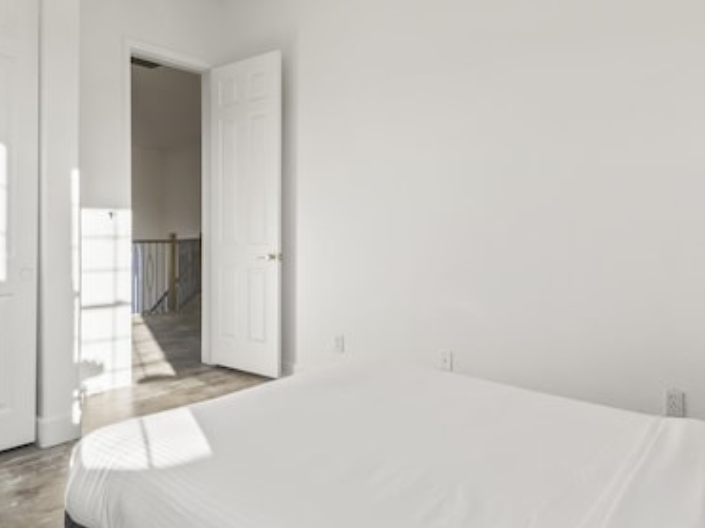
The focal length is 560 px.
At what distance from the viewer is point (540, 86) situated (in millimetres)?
3184

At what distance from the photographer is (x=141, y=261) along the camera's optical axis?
7.55 m

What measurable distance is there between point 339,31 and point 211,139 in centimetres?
139

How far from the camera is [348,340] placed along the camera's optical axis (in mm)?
4003

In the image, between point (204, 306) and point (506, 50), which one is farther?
point (204, 306)

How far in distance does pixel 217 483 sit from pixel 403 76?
3.00 m

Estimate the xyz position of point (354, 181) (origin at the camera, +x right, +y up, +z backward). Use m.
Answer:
(0.00, 0.58, -3.93)

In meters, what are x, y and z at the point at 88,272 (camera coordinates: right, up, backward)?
(-1.88, -0.06, -3.77)

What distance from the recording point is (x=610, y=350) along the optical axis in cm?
303

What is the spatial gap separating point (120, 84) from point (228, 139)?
0.94m

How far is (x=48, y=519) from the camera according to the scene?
6.93 feet

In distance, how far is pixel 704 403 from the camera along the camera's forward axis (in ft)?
9.23

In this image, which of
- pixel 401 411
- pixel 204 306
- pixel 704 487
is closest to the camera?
pixel 704 487

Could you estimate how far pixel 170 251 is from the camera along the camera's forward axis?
7.86 metres

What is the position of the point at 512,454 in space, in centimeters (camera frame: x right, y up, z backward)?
(43, -52, -160)

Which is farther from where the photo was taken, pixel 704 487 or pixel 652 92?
pixel 652 92

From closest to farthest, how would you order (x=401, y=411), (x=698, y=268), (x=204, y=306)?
(x=401, y=411)
(x=698, y=268)
(x=204, y=306)

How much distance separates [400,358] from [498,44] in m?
2.02

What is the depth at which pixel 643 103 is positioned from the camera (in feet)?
9.53

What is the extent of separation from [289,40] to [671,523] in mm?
3904

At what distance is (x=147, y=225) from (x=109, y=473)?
10196mm

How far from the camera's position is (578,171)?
310 cm

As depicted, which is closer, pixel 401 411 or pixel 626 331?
pixel 401 411
